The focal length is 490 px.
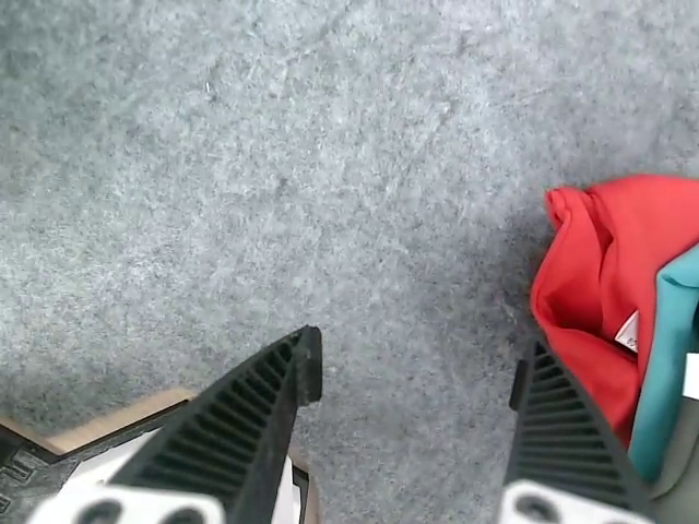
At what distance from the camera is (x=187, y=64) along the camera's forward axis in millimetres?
196

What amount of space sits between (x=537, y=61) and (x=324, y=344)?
15.6cm

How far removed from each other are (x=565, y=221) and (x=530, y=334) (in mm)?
66

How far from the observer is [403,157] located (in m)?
0.215

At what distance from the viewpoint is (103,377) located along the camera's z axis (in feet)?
0.690

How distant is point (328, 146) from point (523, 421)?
5.72 inches

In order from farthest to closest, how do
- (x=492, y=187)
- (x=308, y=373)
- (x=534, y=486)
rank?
(x=492, y=187) → (x=308, y=373) → (x=534, y=486)

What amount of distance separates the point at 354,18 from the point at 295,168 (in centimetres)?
6.6

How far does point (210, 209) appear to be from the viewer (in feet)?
0.676

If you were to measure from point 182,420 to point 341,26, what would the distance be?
0.556 feet

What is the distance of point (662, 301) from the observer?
18.6 cm

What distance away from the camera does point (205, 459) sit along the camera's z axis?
85 millimetres

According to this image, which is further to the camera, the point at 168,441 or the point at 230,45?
the point at 230,45

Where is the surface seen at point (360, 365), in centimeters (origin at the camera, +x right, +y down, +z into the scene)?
(0.0, 4.7, 22.6)

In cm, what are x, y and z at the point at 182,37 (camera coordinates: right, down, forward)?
(-6.9, -8.8, 19.4)

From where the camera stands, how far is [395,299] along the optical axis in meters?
0.223

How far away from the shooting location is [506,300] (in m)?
0.231

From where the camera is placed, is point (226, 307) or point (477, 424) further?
point (477, 424)

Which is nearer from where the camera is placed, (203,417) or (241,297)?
(203,417)

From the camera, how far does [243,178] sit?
0.206m

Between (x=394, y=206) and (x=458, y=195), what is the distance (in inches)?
1.15

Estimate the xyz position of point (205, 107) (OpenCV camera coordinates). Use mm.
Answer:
(-62, -63, 199)

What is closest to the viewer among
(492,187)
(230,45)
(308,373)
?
(308,373)
